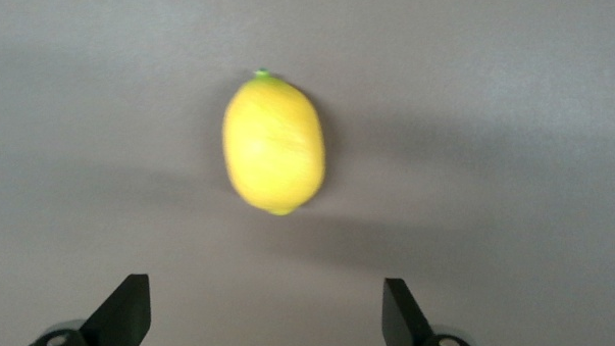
Along the gripper's forward direction, how far do the fingertips have left to the lemon? No need to be exact.
around 67 mm
Move the jaws to point at the lemon: how far each way? No need to be exact.
right by 0 mm, up by 56 mm
